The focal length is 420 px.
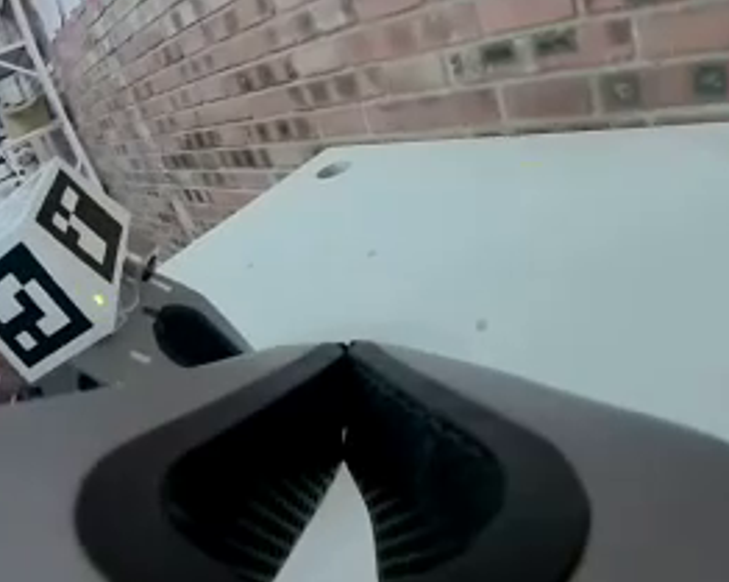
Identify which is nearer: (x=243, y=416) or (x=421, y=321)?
(x=243, y=416)

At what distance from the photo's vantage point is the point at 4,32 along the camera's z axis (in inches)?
55.31

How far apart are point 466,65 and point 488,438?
0.531 m

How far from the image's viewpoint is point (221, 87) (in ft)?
2.720

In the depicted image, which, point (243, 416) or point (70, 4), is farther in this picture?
point (70, 4)

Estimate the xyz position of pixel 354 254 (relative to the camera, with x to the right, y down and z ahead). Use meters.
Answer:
(-0.010, -0.036, 0.431)

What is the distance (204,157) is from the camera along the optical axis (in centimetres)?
107.5

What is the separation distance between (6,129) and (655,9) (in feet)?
7.779

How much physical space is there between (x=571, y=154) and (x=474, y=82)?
0.549 ft

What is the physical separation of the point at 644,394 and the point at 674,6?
14.99 inches

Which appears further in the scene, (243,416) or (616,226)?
(616,226)

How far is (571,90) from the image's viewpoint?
43.5 centimetres

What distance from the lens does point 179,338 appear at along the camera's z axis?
27.7 cm

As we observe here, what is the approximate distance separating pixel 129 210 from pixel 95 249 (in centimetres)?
199.7

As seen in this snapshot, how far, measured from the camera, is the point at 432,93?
0.548 metres

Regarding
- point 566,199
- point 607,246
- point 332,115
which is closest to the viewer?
point 607,246

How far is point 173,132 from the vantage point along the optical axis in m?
1.108

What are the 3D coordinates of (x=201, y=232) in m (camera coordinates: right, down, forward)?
(-0.568, -0.183, 1.417)

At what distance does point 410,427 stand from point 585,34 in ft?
1.578

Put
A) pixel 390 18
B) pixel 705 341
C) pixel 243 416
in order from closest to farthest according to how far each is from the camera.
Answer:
pixel 243 416, pixel 705 341, pixel 390 18

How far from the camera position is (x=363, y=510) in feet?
0.764

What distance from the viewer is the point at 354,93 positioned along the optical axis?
0.627 meters

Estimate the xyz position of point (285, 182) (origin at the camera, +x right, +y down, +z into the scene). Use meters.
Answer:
(-0.131, -0.173, 0.669)
